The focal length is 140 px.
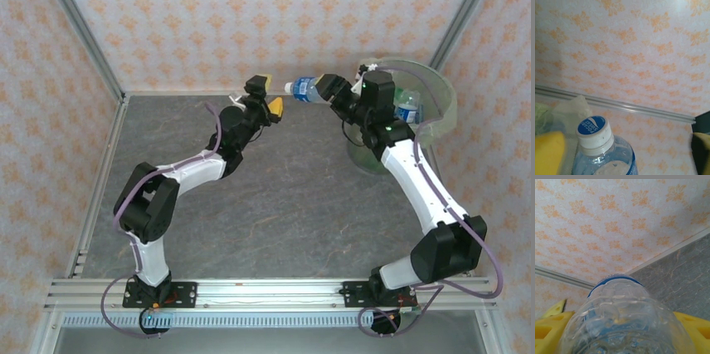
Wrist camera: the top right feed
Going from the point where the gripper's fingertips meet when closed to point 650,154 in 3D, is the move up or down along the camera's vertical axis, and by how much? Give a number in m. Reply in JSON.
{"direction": "down", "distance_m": 0.301}

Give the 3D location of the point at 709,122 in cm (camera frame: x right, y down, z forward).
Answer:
(139.4, 56.1, 226.1)

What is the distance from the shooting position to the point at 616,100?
0.748m

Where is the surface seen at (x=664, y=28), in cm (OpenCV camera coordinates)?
(11.0, -15.4, 37.1)

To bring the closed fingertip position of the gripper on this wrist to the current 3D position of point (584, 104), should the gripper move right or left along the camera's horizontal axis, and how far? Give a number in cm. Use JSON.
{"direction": "left", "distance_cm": 10.1}

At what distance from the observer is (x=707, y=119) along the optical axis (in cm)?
230.3

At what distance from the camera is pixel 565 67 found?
0.541 meters

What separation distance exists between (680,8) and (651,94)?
0.404 metres

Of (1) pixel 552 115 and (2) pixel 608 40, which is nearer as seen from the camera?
(1) pixel 552 115

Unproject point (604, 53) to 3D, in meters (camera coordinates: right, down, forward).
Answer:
(-0.058, -0.110, 0.465)

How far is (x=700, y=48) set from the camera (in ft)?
1.377

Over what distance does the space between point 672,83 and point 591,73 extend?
32.9cm

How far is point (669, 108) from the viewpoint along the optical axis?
0.782m

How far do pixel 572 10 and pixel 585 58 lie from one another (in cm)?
17.3

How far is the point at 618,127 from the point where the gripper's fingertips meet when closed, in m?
0.653

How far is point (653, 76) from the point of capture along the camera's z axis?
554 millimetres

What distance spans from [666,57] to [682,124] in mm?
559

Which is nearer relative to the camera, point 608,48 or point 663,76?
point 608,48

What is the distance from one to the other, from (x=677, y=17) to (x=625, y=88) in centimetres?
36.5

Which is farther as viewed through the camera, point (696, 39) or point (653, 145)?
point (653, 145)

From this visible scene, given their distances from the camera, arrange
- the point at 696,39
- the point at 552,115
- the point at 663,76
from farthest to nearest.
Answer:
the point at 663,76 → the point at 696,39 → the point at 552,115

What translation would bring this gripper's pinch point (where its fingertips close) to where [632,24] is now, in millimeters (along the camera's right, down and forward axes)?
(24, -197, 275)

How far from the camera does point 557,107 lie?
34.0 cm

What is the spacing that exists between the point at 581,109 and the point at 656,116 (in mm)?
546

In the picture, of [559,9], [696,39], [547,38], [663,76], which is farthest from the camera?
[663,76]

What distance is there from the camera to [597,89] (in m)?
0.667
